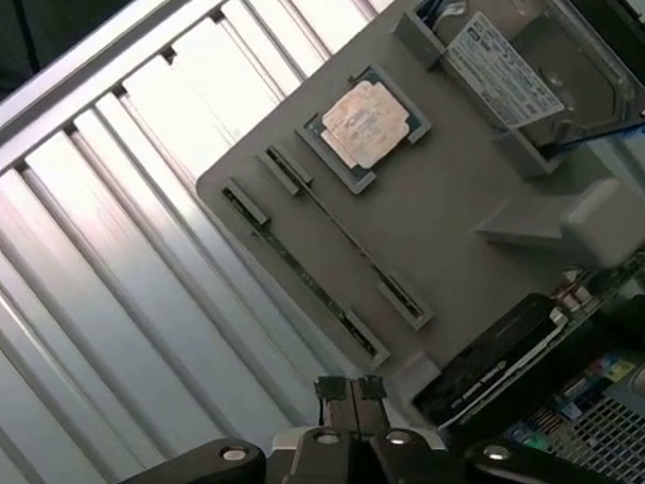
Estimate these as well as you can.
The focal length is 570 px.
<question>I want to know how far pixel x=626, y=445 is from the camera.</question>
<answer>281 mm.</answer>
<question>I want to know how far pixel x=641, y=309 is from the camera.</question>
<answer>345 mm.</answer>
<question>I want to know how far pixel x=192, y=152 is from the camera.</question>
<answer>368 mm.</answer>
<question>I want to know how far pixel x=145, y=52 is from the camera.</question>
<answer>364 mm.</answer>
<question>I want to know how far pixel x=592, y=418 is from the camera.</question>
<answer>315 mm.</answer>
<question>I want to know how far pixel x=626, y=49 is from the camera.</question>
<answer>214 mm.</answer>
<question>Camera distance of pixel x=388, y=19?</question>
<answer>358 mm.</answer>
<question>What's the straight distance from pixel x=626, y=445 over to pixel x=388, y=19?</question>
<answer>276 mm.</answer>
